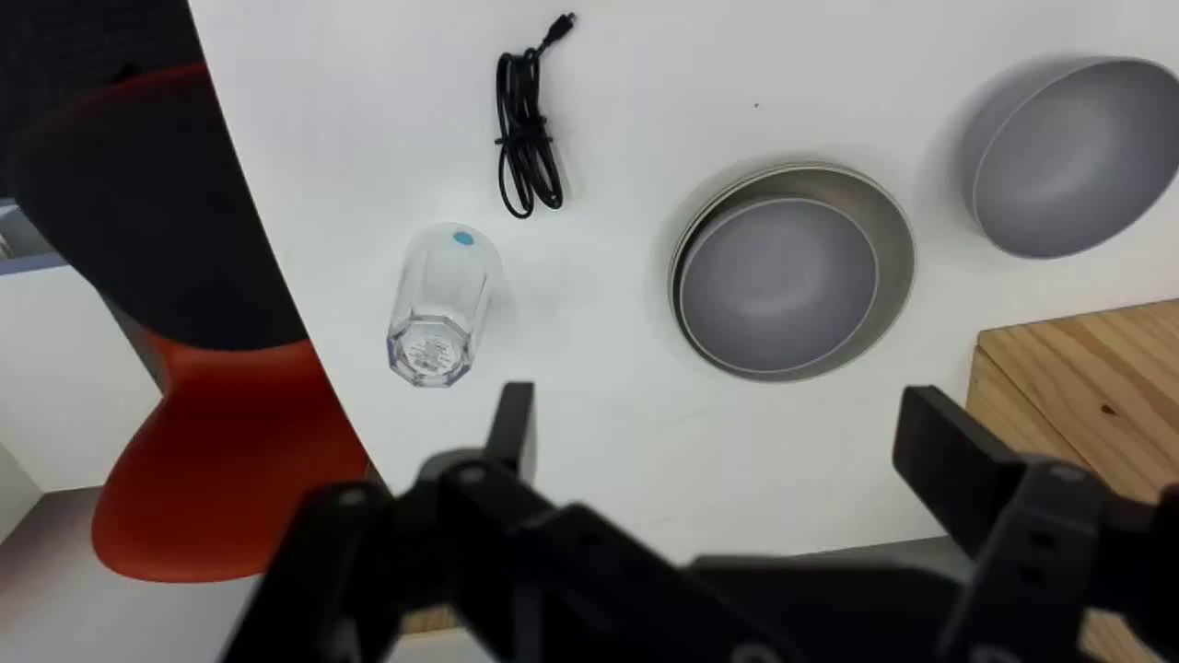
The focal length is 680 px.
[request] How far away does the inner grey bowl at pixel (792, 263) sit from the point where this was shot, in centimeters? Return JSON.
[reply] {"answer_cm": 65.4}
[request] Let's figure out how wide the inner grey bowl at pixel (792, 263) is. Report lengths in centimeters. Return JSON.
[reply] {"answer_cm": 21.1}
